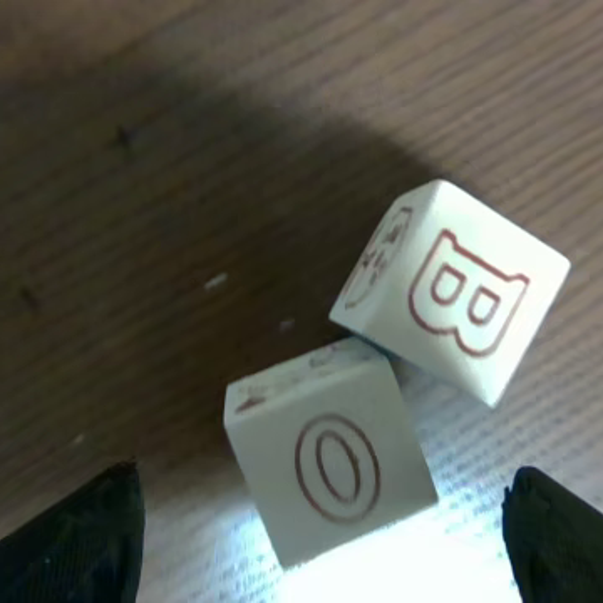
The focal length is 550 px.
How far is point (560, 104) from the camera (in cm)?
13.0
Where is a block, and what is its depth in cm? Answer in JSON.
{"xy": [327, 451], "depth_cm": 9.3}
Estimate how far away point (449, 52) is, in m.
0.12
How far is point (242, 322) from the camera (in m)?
0.12
